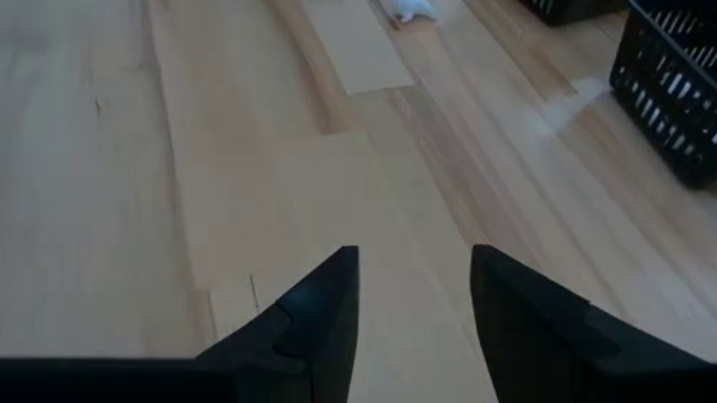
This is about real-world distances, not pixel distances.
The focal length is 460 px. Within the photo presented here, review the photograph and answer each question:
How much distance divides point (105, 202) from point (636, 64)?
0.276 m

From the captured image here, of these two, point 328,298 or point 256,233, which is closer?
point 328,298

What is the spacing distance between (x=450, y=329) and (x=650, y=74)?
178mm

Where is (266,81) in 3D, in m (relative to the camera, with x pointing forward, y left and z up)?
(0.250, 0.050, 0.066)

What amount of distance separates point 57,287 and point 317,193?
106mm

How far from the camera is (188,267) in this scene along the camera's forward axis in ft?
0.602

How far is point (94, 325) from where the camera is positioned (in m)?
0.167

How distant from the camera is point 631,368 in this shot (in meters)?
0.054

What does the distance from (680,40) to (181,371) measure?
0.335 metres

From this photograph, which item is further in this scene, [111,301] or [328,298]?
[111,301]

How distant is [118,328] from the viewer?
0.167 meters

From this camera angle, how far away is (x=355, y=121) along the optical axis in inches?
9.44

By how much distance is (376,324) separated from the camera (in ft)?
0.582

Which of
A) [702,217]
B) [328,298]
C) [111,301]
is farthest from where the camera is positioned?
[702,217]

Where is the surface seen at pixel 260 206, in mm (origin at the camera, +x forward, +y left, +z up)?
(203, 43, -2)

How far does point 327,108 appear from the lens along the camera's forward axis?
24.3 cm

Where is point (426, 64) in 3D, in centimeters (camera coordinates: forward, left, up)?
(27.4, -4.1, 8.3)

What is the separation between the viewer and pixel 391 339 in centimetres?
17.4

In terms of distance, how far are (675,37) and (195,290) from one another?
0.301 metres

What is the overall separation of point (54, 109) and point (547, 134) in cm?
25.2

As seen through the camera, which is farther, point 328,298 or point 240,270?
point 240,270

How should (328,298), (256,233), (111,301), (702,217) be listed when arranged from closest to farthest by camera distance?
1. (328,298)
2. (111,301)
3. (256,233)
4. (702,217)

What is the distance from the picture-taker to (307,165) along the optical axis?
0.219 metres
